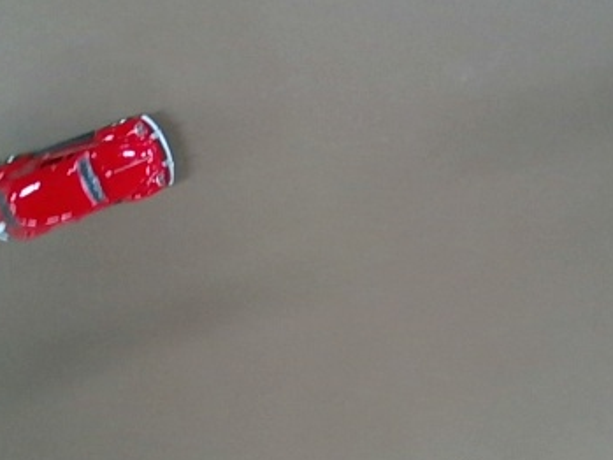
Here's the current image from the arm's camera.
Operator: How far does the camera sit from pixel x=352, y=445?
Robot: About 48.2 centimetres from the camera.
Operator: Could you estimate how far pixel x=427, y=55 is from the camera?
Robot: 39.2 centimetres.
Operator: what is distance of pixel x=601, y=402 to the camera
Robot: I'd say 48.9 centimetres.
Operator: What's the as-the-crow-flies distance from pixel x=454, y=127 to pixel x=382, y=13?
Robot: I get 8.0 centimetres.
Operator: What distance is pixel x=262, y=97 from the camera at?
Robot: It's about 39.3 centimetres away.
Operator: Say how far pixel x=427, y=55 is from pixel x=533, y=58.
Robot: roughly 6.3 centimetres
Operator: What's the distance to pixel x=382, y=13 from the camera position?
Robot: 38.2 centimetres.
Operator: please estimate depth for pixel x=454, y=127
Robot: Estimated at 40.8 centimetres.
